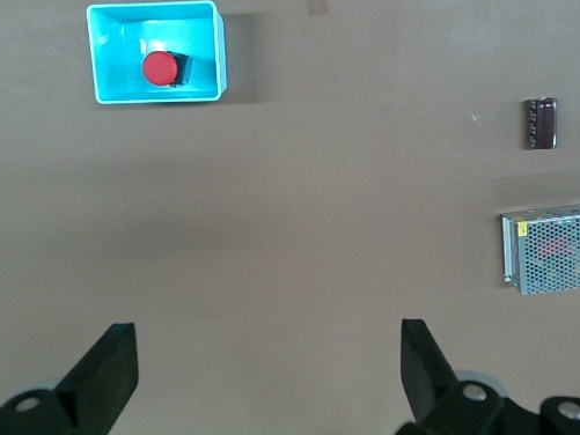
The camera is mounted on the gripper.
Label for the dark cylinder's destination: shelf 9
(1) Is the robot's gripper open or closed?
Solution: Open
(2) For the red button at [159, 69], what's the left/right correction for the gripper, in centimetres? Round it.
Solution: Left: 15 centimetres
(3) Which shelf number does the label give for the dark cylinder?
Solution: The label says it goes on shelf 9.
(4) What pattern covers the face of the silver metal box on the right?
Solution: A grid of small holes
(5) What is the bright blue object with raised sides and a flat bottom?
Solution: A plastic tray
